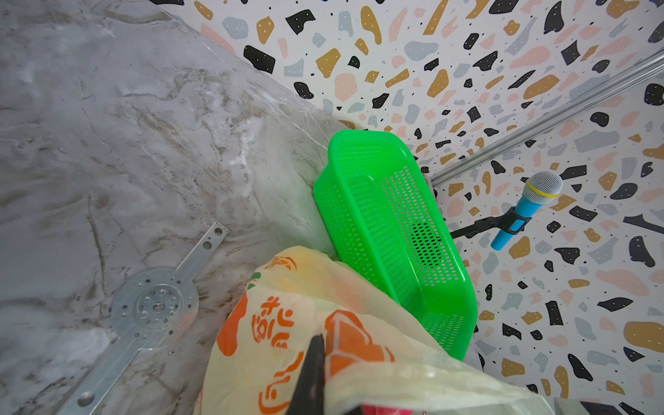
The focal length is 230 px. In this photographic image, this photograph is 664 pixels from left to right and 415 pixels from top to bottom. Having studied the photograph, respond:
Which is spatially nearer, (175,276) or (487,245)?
(175,276)

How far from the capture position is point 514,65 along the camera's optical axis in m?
0.49

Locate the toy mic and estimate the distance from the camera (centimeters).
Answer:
(528,204), 44.3 centimeters

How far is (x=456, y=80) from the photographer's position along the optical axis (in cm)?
50.9

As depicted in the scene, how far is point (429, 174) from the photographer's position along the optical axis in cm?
82.5

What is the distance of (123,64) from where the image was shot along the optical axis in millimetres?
276

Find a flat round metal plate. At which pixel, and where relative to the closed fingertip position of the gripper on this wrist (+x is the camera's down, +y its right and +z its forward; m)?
(154, 305), offset (0.024, -0.162, 0.124)

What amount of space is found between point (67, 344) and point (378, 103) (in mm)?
595

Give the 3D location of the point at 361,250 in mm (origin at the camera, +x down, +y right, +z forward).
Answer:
(41, 47, 318)

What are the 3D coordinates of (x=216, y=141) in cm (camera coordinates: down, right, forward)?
(-10.0, -15.3, 32.0)

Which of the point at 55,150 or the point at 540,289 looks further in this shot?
the point at 540,289

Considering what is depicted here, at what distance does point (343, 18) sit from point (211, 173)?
0.33 meters

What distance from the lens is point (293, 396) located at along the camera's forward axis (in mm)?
65

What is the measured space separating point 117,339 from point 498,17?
0.68m

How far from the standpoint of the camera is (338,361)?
3.04 inches

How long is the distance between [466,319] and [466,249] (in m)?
0.40

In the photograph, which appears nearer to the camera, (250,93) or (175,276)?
(175,276)

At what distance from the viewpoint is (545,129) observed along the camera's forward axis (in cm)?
63.1

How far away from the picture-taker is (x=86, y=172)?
0.22m
